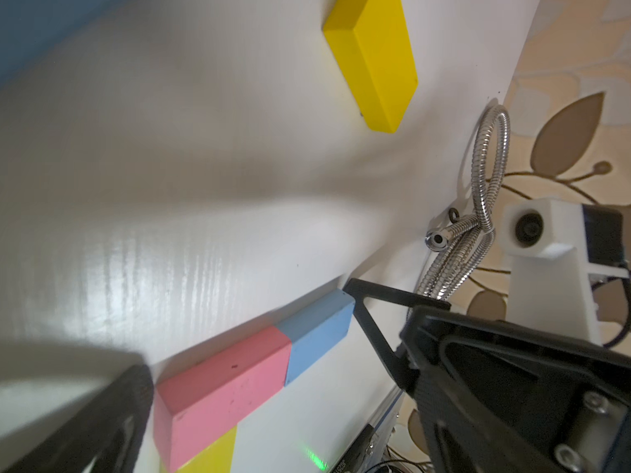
Q1. Which way and how far, on each of its three axes, should the hand travel to reach the short yellow block at pixel (366, 34)?
A1. 31 mm to the right, 101 mm up and 62 mm forward

Q2. The blue block at pixel (317, 327), left or right of the fingertips, and how much?
A2. 17 mm to the right

Q3. What is the lateral distance, with direction, from the gripper tips to the pink block at pixel (207, 398)?
A3. 29 mm to the left

Q4. The blue block at pixel (317, 327) — how far ahead of the fingertips along the approach axis?
A4. around 47 mm

Q5. In the gripper frame, how far must I translate up or down so I'm aligned with the pink block at pixel (207, 398)?
A5. 12 mm down

